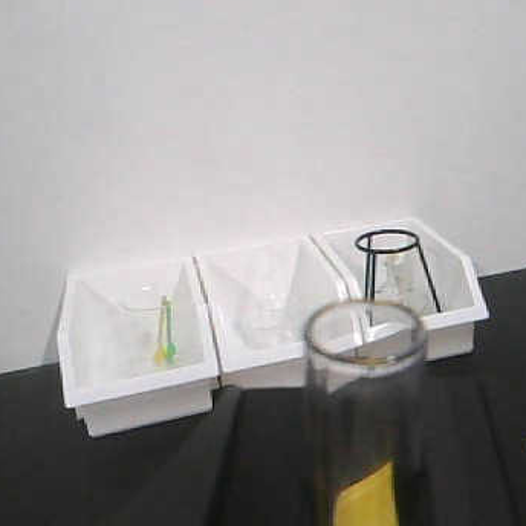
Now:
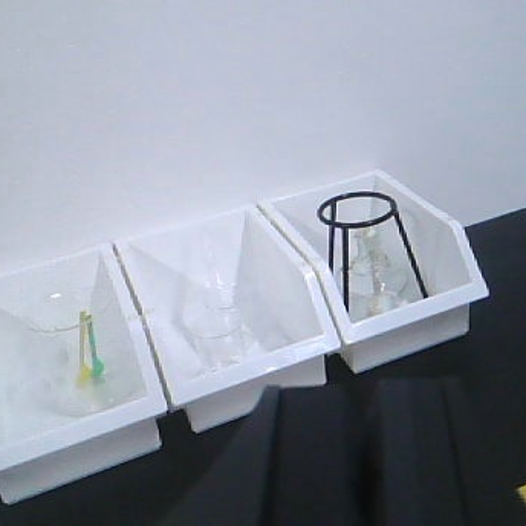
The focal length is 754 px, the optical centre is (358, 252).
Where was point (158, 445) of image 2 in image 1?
[209, 408]
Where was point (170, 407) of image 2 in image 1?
[221, 373]
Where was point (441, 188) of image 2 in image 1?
[469, 239]
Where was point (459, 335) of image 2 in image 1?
[466, 350]
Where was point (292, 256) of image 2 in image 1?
[331, 273]
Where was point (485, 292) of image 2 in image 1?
[486, 315]
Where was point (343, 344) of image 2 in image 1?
[364, 343]
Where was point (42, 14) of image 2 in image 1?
[160, 75]
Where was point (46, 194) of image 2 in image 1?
[148, 212]
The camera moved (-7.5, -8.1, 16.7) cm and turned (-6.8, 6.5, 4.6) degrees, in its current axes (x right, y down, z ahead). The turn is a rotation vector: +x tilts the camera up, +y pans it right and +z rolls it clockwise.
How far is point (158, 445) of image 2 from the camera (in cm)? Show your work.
Same point in image 1: (209, 408)
Lens distortion: small
Without the rotation = (209, 408) rotated by (6.8, -6.5, -4.6) degrees = (131, 335)
Parallax in y = 335 - 445 = -110 px
Pixels from centre = 335 - 252 = 83 px
Depth = (focal length * move down - pixels from centre * move ahead) / parallax = (754 * (-8.1) - 83 * 16.7) / (-110) = (-6107.4 - 1386.1) / (-110) = -7493.5 / (-110) = 68.1 cm
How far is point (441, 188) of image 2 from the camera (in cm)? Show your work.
Same point in image 1: (469, 239)
Lens distortion: small
Without the rotation = (469, 239) rotated by (6.8, -6.5, -4.6) degrees = (378, 144)
Parallax in x = 378 - 441 = -63 px
Pixels from centre = 378 - 358 = 20 px
Depth = (focal length * move right - pixels from centre * move ahead) / parallax = (754 * (-7.5) - 20 * 16.7) / (-63) = (-5655 - 334) / (-63) = -5989 / (-63) = 95.1 cm
